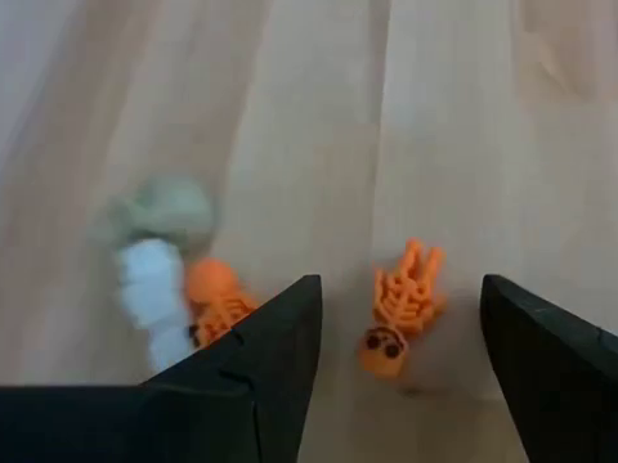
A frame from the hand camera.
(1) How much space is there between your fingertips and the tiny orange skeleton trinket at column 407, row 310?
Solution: 0.6 cm
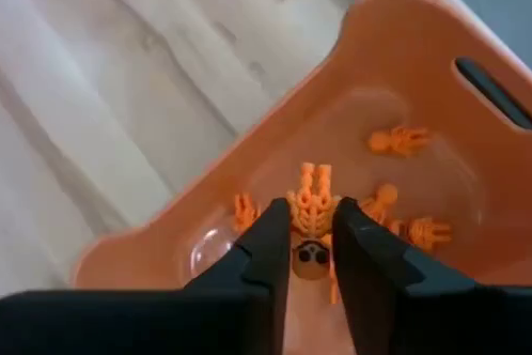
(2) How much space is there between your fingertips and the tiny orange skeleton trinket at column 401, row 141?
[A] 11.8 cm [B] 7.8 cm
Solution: [A] 11.8 cm
